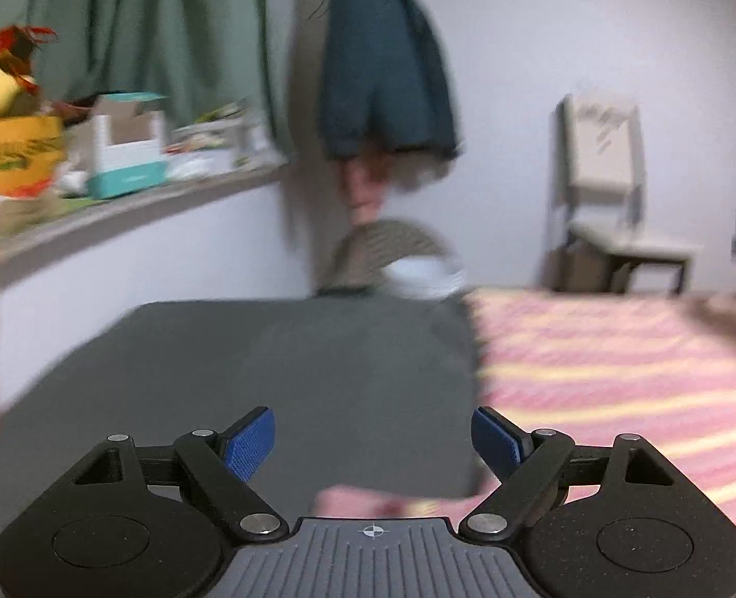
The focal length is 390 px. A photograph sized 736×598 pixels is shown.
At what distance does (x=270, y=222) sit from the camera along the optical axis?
107.1cm

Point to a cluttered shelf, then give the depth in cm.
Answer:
(116, 204), 42.2 cm

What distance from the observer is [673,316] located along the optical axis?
14.74 inches

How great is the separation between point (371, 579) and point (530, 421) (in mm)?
236

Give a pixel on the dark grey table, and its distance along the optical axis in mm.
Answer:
(271, 375), 323 mm

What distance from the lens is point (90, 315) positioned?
0.39m

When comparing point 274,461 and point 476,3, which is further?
point 476,3

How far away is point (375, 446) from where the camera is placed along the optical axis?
24.2cm

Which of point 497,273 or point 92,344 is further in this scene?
point 497,273

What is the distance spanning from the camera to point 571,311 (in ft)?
1.30

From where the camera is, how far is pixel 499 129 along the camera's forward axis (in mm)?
1331

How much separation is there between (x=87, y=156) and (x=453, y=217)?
4.216 feet

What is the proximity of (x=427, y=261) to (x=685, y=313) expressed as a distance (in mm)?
969

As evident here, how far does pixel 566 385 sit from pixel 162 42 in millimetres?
1268

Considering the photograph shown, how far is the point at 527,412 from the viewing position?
0.26 m

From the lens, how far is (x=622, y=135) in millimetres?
1215

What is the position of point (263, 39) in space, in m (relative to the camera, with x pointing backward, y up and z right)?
(-0.876, 0.727, -0.294)

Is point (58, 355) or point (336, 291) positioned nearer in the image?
point (58, 355)

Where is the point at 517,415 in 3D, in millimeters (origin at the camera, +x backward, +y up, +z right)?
(-254, -83, 108)
